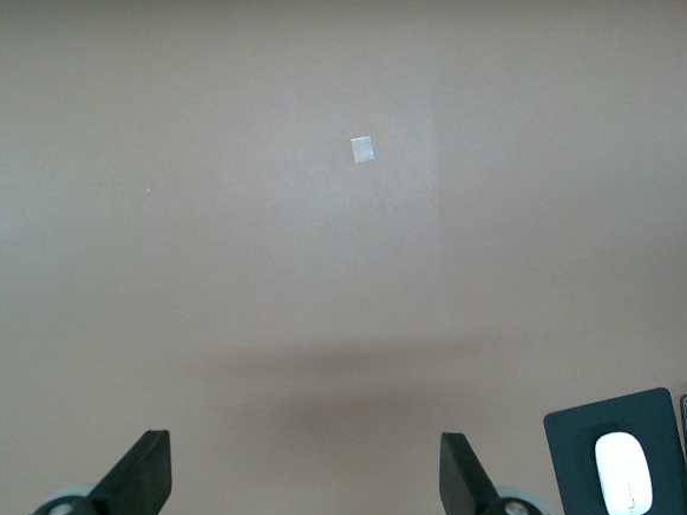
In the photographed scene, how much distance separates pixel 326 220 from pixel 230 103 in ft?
0.624

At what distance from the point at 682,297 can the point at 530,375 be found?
0.211 metres

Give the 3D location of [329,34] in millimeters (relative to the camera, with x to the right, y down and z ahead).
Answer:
(-17, -275, 571)

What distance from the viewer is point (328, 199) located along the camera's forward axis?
1.897ft

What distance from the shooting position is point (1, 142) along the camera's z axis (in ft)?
1.924

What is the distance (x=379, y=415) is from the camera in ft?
1.918

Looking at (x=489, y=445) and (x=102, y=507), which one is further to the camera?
(x=489, y=445)

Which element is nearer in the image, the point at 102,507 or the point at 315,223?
the point at 102,507

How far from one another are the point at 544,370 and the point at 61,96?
2.328ft

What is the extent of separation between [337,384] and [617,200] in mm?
419

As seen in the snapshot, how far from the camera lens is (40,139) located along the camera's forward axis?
585 mm

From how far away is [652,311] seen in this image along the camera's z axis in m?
0.573

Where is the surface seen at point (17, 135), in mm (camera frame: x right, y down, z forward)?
(-424, -159, 586)

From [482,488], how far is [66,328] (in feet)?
2.048

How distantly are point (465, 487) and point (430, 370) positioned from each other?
0.480m

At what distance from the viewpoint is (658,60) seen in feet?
1.843

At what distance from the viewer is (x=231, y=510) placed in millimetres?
593

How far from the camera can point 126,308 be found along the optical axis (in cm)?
58.8

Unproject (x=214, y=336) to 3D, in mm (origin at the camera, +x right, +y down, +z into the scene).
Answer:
(-167, 102, 586)

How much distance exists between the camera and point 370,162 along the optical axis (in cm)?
57.5
